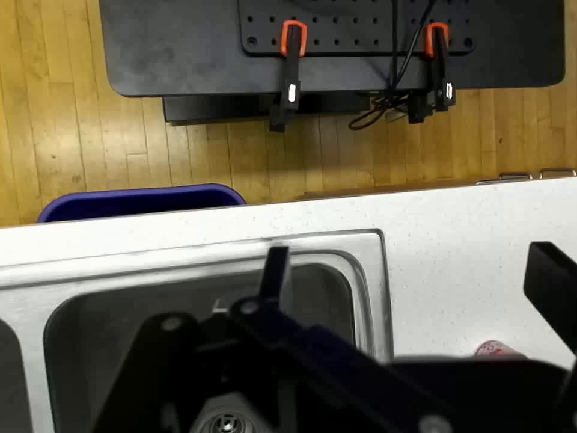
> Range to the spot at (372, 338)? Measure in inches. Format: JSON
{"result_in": 22.4}
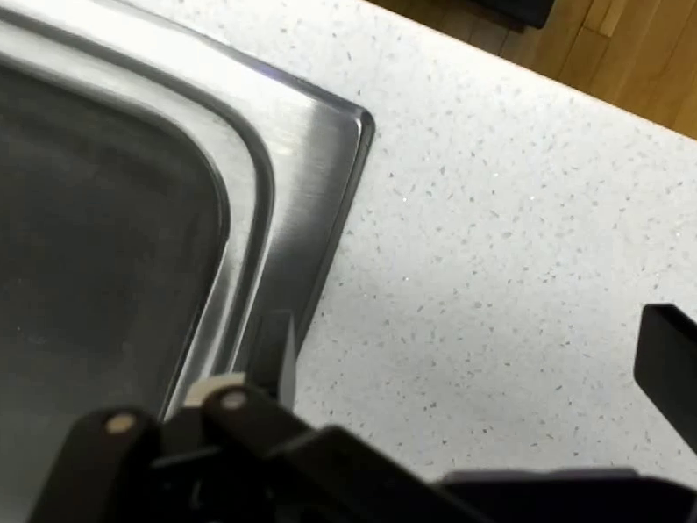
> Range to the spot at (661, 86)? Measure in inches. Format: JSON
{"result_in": 45.8}
